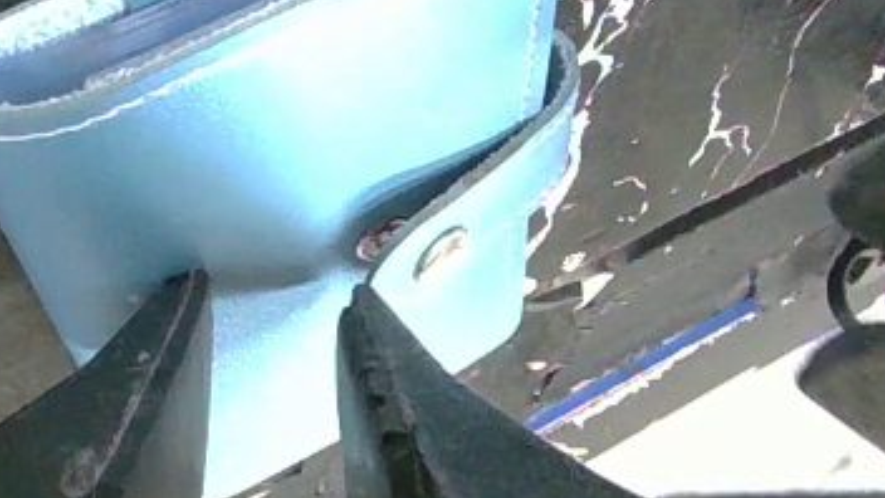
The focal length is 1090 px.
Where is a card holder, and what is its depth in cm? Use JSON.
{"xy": [267, 109], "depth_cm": 12.3}
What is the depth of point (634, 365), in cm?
32.1
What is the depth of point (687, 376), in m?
0.355
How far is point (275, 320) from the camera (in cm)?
15.3
